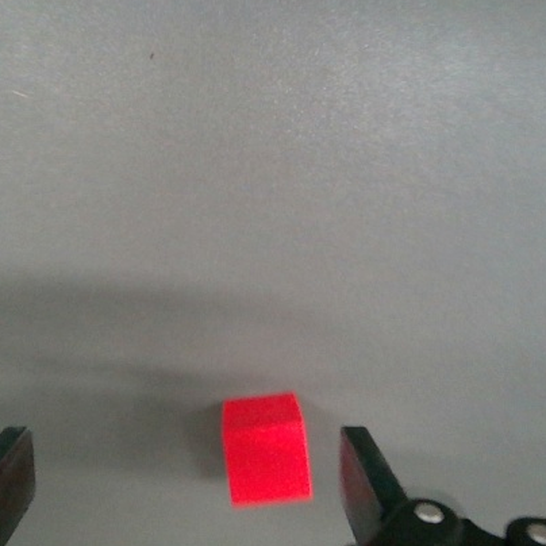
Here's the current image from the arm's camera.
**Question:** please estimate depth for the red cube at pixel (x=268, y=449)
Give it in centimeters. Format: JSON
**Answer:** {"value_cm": 22.6}

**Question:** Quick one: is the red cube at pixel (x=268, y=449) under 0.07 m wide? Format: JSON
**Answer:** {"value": true}

